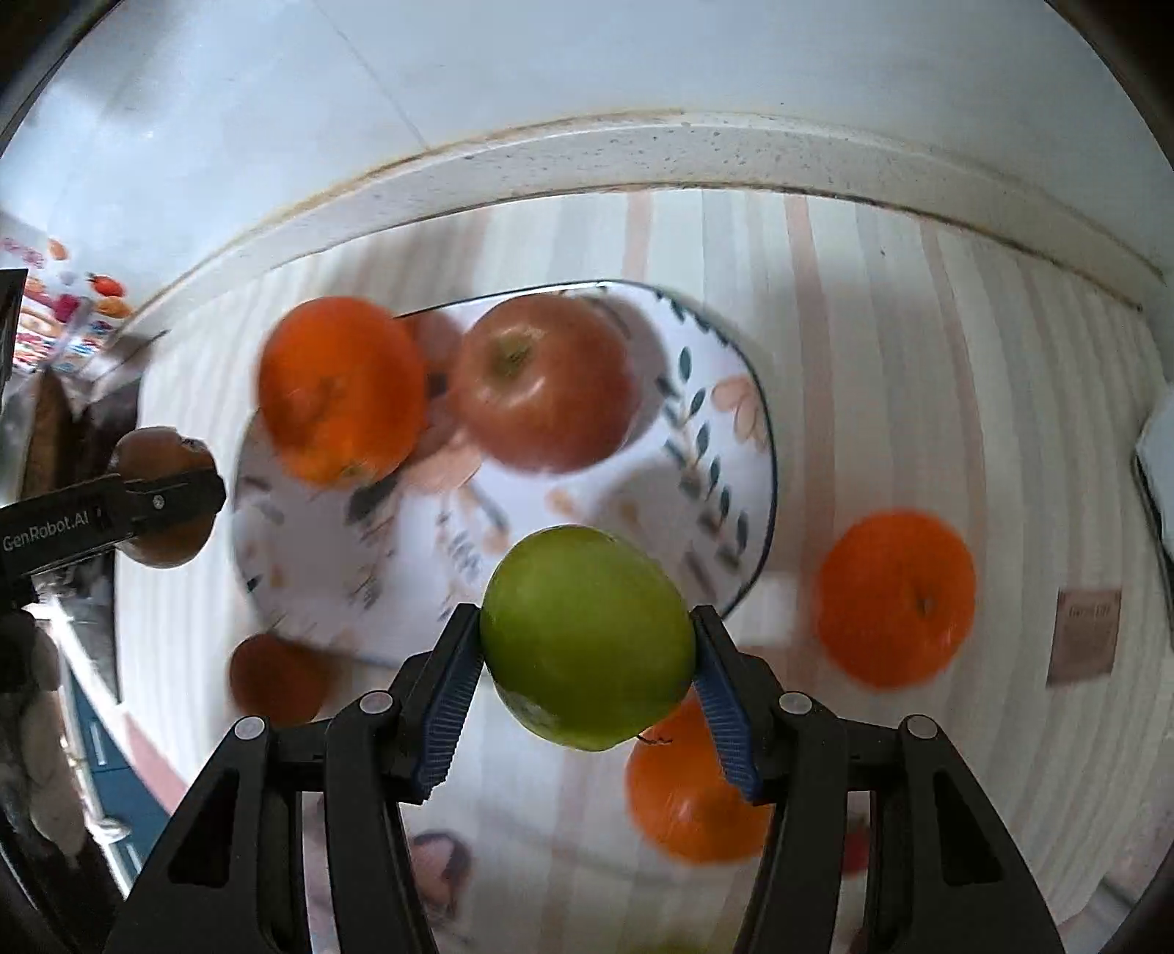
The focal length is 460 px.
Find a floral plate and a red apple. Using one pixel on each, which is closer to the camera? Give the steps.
Floral plate: at (365, 574), depth ~ 19.9 cm
Red apple: at (544, 382), depth ~ 12.8 cm
Compare the depths: 12.8 < 19.9
Closer: red apple
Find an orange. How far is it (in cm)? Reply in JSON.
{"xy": [894, 588], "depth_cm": 11.3}
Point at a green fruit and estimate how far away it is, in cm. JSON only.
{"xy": [585, 627], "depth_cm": 9.2}
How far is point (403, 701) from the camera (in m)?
0.074
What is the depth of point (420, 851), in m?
0.177
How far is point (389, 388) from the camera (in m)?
0.155
